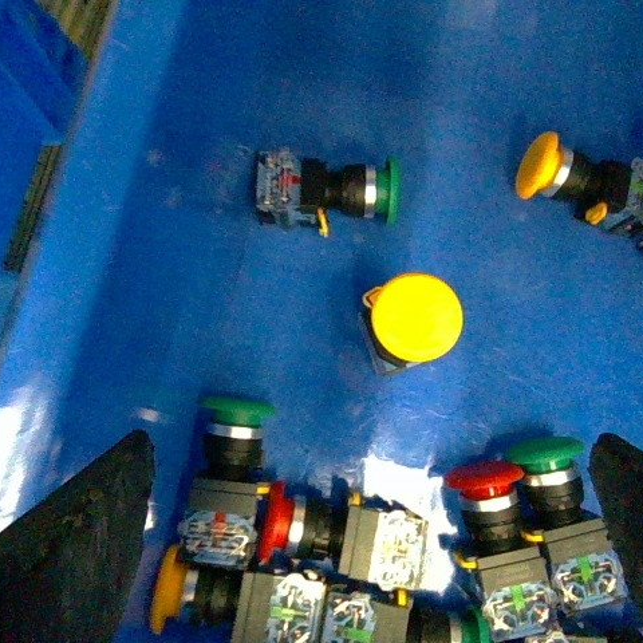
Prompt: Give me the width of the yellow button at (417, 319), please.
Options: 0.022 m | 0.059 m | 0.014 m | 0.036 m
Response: 0.036 m

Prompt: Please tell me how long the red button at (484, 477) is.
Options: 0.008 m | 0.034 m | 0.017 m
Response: 0.034 m

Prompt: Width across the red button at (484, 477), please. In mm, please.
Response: 17 mm

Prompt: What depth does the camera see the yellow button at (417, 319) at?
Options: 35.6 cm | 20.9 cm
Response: 20.9 cm

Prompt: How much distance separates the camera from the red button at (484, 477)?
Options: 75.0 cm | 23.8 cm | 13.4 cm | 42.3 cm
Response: 23.8 cm

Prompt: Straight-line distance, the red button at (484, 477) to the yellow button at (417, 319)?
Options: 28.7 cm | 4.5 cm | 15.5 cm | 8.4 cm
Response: 8.4 cm

